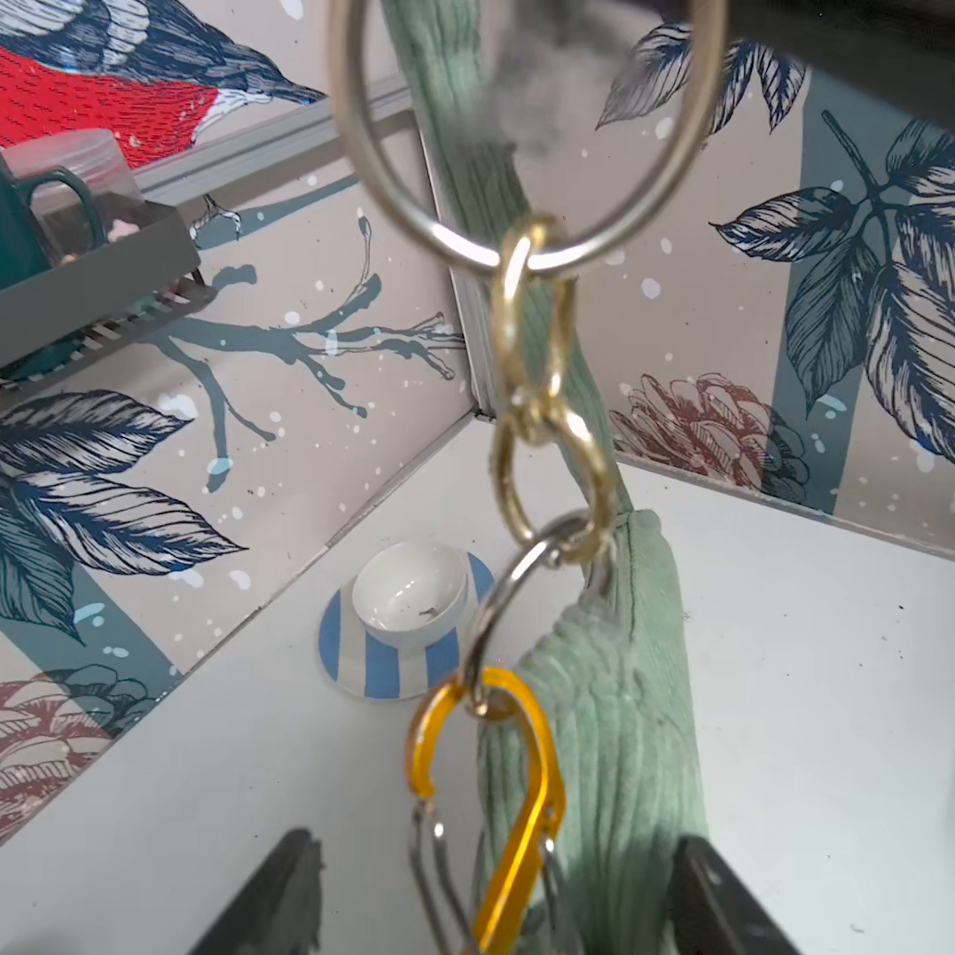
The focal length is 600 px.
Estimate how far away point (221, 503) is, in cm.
71.1
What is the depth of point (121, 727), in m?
0.658
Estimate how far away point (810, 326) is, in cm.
61.8
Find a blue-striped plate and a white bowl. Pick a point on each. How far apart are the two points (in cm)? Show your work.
Blue-striped plate: at (377, 670), depth ≈ 61.6 cm
White bowl: at (412, 582), depth ≈ 65.1 cm
Difference in the image plane ≈ 8.8 cm
Depth difference = 65.1 - 61.6 = 3.5 cm
Total distance = √(difference in the image plane² + depth difference²) = √(8.8² + 3.5²) = 9.5 cm
